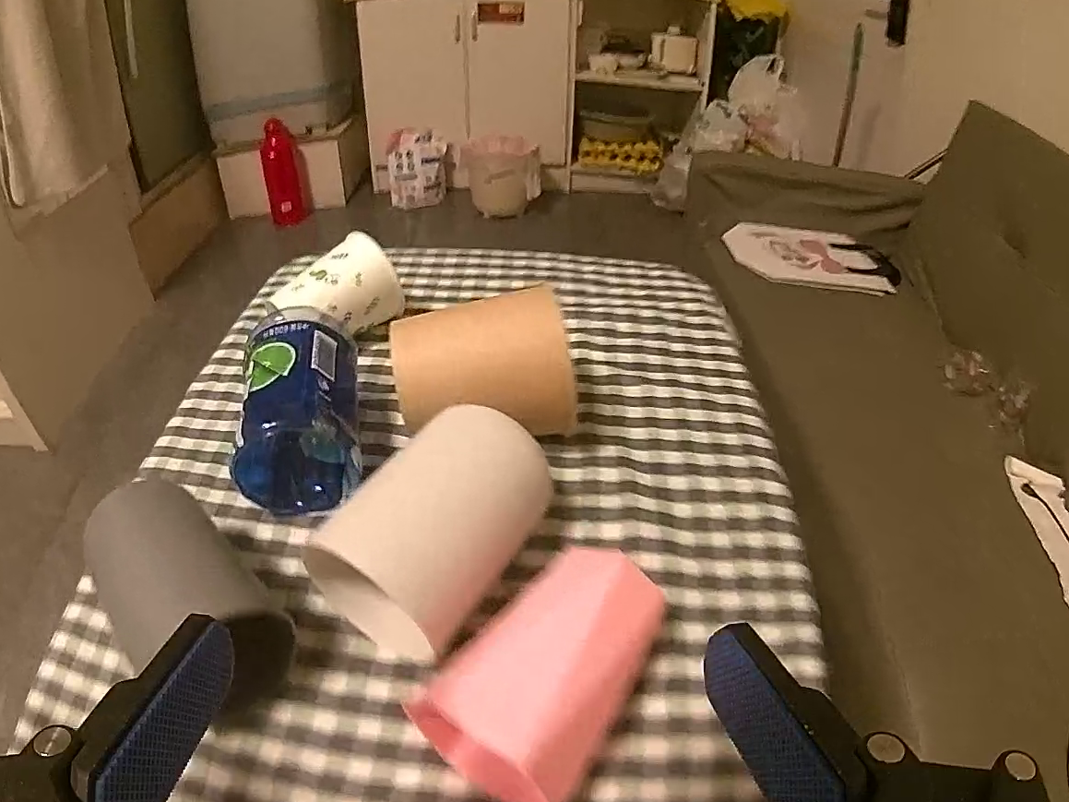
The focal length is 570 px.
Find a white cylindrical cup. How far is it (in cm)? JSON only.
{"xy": [437, 522], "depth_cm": 21.5}
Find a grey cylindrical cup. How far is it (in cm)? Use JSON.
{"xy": [160, 564], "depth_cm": 19.7}
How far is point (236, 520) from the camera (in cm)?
29.4
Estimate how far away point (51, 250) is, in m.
0.992
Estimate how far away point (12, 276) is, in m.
0.880
